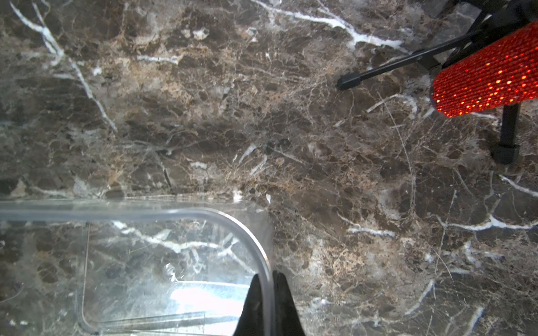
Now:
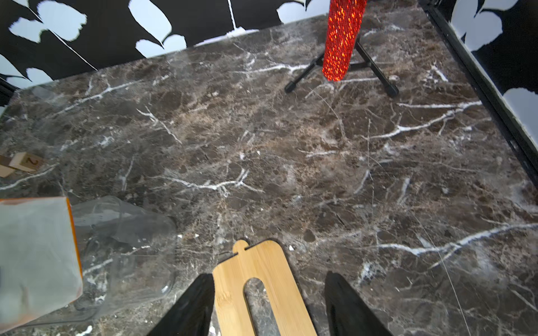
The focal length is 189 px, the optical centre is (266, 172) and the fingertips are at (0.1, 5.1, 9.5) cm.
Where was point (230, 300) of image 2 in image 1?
out of view
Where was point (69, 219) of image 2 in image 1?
out of view
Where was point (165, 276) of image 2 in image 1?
out of view
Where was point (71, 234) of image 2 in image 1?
out of view
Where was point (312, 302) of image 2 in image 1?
out of view
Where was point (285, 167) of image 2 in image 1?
[310, 241]
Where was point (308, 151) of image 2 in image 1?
[353, 220]
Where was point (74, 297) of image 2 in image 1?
out of view
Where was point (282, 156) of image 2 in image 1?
[308, 219]
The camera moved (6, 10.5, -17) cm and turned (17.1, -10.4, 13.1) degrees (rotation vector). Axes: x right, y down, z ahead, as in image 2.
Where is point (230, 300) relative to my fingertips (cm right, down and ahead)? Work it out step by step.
Match in image 1: out of view, so can't triangulate
Depth by eye ≈ 25.3 cm
Right of the camera ≈ -4.8 cm
Down from the camera ≈ 16.0 cm
Offset = (right, down, depth) - fingertips = (-4.8, 16.0, 25.3) - (0.1, 5.1, 9.5) = (-4.9, 10.9, 15.8) cm
Would the fingertips close on that exact spot? no
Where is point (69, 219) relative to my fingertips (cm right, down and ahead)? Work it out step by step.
Match in image 1: out of view, so can't triangulate
Depth by eye ≈ 18.2 cm
Right of the camera ≈ -19.1 cm
Down from the camera ≈ 4.2 cm
Offset = (right, down, depth) - fingertips = (-19.1, 4.2, 18.2) - (0.1, 5.1, 9.5) = (-19.2, -0.9, 8.7) cm
Would the fingertips close on that exact spot? no
